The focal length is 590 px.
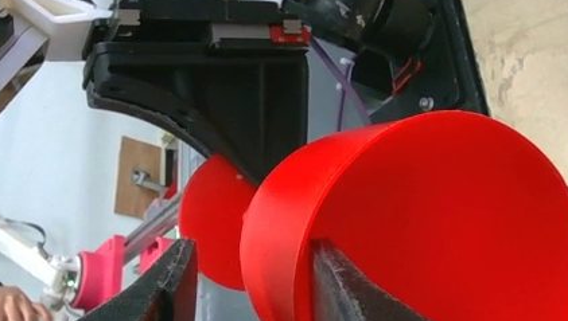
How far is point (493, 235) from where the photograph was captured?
0.544ft

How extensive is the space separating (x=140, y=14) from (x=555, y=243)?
0.179 m

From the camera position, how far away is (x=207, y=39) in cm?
26.8

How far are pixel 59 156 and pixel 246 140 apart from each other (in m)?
2.724

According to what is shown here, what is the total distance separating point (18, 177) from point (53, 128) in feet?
1.030

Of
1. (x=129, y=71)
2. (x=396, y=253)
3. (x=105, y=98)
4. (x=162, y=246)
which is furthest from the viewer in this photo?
(x=162, y=246)

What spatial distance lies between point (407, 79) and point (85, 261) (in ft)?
2.528

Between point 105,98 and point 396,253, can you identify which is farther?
point 105,98

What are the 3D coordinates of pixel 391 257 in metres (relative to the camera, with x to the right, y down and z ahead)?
(0.029, 0.027, 0.161)

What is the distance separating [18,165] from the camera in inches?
104.19

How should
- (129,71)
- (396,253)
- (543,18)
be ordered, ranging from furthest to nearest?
1. (543,18)
2. (129,71)
3. (396,253)

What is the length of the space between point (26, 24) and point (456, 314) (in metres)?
0.205

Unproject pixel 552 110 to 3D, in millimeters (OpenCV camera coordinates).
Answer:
(206, -38, 459)

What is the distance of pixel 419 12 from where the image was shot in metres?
0.557

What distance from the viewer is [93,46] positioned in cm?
25.3

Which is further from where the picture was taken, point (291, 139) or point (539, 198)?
point (291, 139)

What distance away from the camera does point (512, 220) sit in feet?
0.542

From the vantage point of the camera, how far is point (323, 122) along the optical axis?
0.693 meters

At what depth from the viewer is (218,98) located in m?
0.277

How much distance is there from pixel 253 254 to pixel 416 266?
0.046 m

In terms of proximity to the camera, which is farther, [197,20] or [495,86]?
[495,86]

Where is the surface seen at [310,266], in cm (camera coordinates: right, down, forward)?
(0.6, 2.5, 13.7)

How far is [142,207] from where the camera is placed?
2943 millimetres
